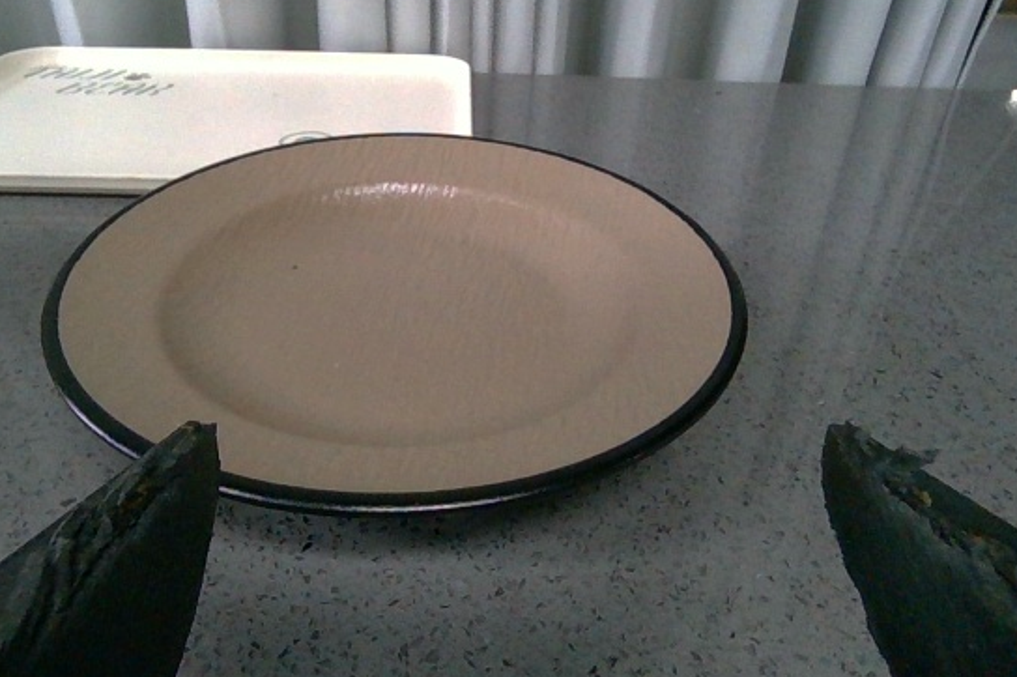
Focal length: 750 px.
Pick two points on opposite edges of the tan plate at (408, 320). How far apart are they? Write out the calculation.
Actual size ≈ 20.7 cm
Edge pixels: (43, 333), (744, 312)
Size in pixels = √((744 - 43)² + (333 - 312)²) = 701 px
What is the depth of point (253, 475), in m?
0.170
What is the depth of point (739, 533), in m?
0.212
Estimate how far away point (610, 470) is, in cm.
17.2
